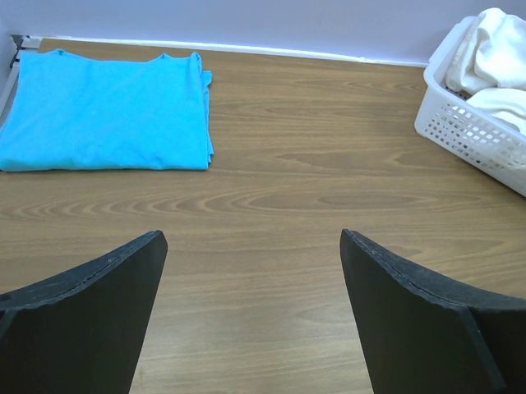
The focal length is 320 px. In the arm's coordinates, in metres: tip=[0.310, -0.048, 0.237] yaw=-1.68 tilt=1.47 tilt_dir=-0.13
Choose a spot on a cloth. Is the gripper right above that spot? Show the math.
Cloth: pixel (85, 114)
Going straight down, the gripper lands at: (228, 333)
Gap right in the image ≈ -0.206 m
Gap up in the image ≈ 0.260 m
Image right, in the arm's axes = (cos(yaw), sin(yaw)) = (cos(-1.68), sin(-1.68)) = (-0.109, -0.994)
Image up, in the arm's axes = (-sin(yaw), cos(yaw)) = (0.994, -0.109)
Move = gap right * image right + gap up * image up = -0.206 * (-0.109, -0.994) + 0.260 * (0.994, -0.109) = (0.281, 0.176) m
Goal = tip + move = (0.310, -0.048) + (0.281, 0.176) = (0.591, 0.128) m
Length of the move = sqrt(0.281^2 + 0.176^2) = 0.332 m
Lined up (within 0.02 m)? 0.332 >= 0.02, so no
